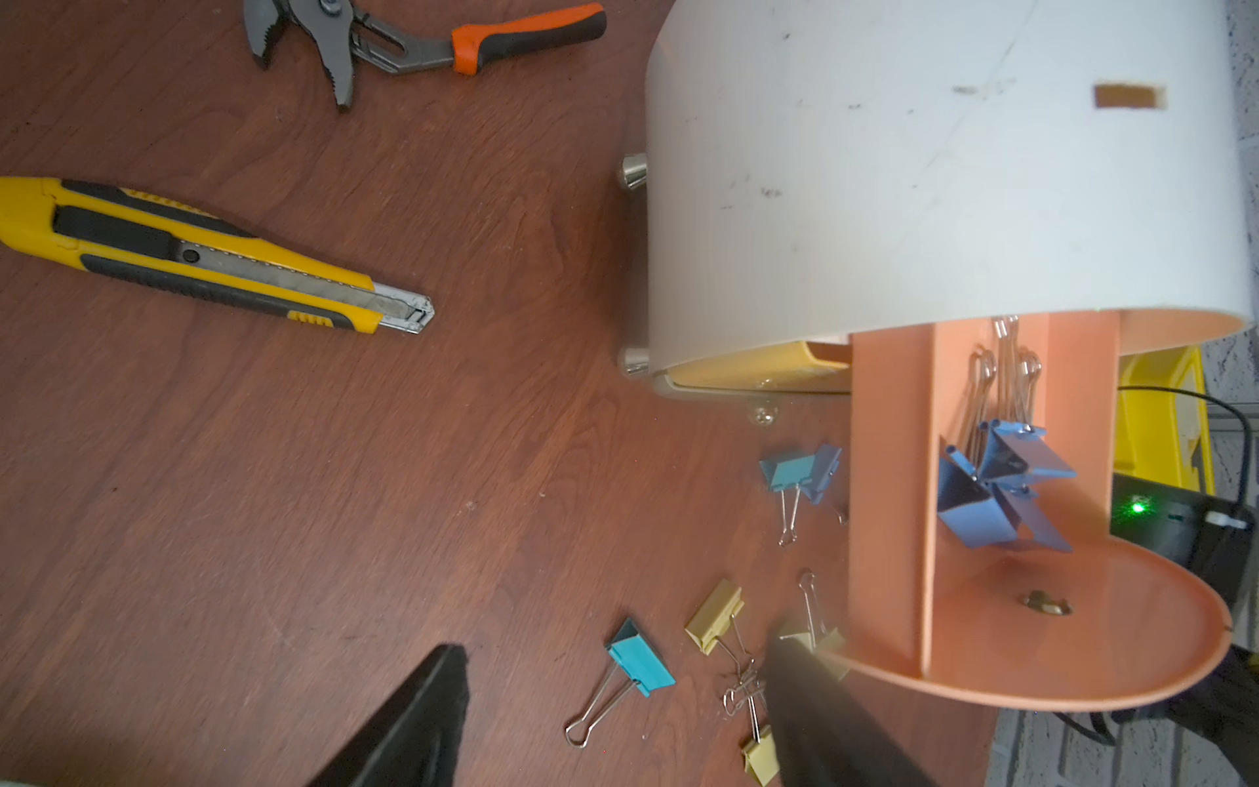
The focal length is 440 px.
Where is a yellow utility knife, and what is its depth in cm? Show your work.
Location: (111, 231)
Edges: (203, 299), (222, 220)
Size in the image = √((222 - 203)² + (299 - 220)²) = 81 px
Actual size ≈ 3.5 cm
Distance from the camera = focal length × actual size / size in the image = 440 × 3.5 / 81 = 19.0 cm
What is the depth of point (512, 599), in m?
0.279
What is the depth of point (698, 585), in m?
0.352
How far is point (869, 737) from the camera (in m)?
0.063
